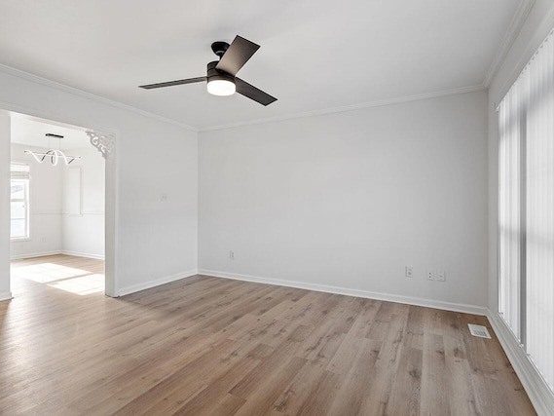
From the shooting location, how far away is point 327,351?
2547 mm

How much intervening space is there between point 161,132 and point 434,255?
13.3ft

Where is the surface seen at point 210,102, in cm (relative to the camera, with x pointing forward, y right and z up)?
(386, -85, 135)

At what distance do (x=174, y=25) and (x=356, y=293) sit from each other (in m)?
3.55

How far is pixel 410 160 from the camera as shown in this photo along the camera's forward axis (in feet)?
12.3

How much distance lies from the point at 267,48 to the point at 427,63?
1.52 m

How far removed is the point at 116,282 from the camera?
151 inches

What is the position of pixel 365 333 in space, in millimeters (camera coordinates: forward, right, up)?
(2902, 831, -1185)

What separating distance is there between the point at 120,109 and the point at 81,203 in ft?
13.5

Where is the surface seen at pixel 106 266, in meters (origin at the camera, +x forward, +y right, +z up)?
(3.93, -2.26, -0.77)

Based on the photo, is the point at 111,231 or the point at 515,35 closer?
the point at 515,35

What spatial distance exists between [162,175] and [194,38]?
2601mm

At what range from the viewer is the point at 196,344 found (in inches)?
103

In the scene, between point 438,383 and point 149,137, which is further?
point 149,137

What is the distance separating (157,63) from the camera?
2744mm

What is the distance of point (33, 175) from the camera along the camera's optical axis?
6.71 meters

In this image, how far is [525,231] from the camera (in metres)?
2.22

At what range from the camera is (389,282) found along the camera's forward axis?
12.7 feet

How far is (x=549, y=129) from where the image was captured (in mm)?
1737

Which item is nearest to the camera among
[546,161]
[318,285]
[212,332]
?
[546,161]

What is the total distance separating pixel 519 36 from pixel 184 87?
2965 mm

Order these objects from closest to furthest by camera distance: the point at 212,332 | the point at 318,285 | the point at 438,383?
the point at 438,383 → the point at 212,332 → the point at 318,285
